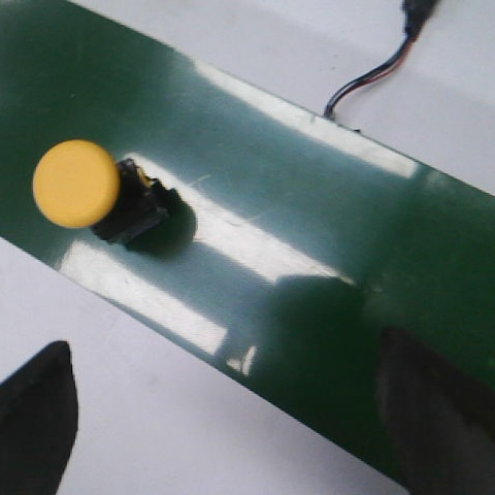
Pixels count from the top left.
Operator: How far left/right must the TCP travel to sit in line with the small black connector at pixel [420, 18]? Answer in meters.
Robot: The horizontal offset in the image from the tool tip to the small black connector at pixel [420, 18] is 0.122 meters to the right.
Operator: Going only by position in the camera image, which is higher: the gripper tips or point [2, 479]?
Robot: The gripper tips are higher in the camera image.
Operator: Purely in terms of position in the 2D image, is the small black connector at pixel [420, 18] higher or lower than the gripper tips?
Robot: The small black connector at pixel [420, 18] is higher in the 2D image.
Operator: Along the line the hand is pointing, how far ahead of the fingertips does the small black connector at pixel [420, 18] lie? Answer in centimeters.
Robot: The small black connector at pixel [420, 18] lies ahead of the gripper tips, along the gripper axis, by 25.9 centimeters.
